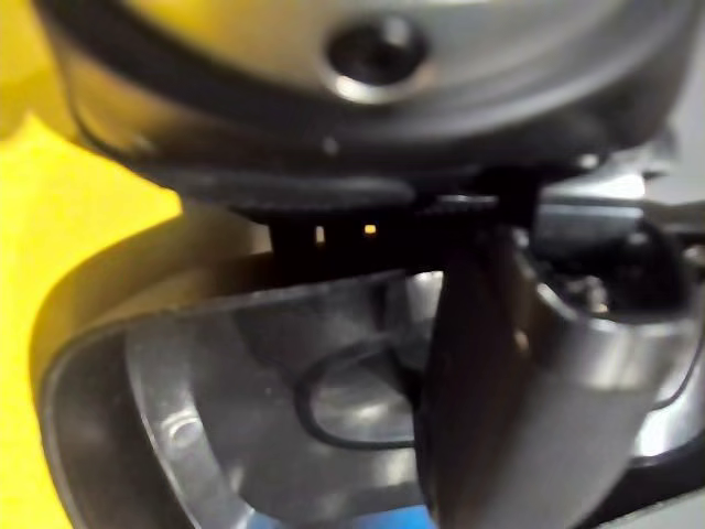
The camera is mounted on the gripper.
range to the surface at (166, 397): 9.9 cm
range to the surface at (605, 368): 3.8 cm
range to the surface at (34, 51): 7.0 cm
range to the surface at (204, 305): 6.6 cm
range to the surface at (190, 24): 3.6 cm
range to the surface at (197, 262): 7.5 cm
